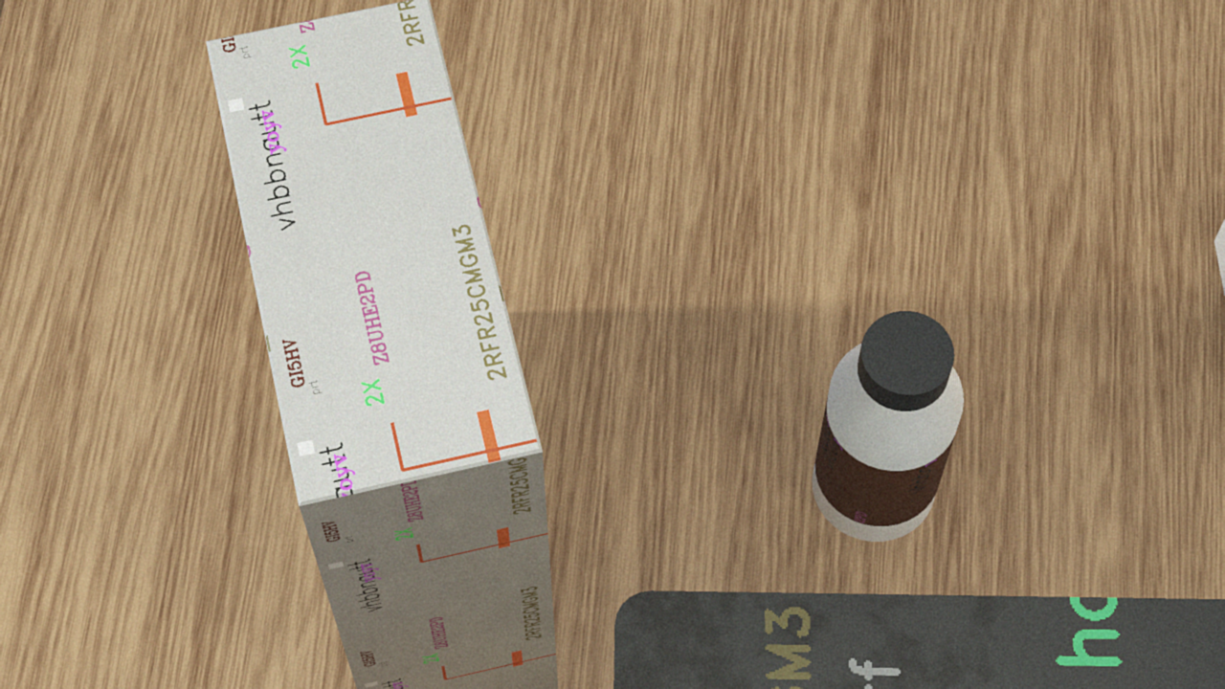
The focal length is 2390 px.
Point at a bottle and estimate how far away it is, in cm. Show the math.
Position in the image: (888, 428)
Edge pixels: (826, 406), (951, 444)
Size in pixels = sqrt((951 - 826)^2 + (444 - 406)^2) = 131 px
Physical size ≈ 4.3 cm
Depth = focal length * physical size / size in pixels = 2390 * 4.3 / 131 = 78.5 cm
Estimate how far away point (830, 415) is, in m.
0.802
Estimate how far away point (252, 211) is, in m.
0.676
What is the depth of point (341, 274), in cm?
66.8
